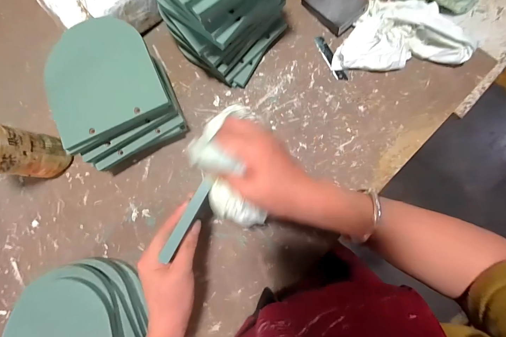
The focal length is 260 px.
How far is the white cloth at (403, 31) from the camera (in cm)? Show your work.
Edges: (337, 48), (476, 47)
Real span ≈ 24.0 cm
Apparent span = √((476 - 337)² + (48 - 47)²) = 139 px
Depth = focal length × real span / apparent span = 260 × 24.0 / 139 = 44.9 cm
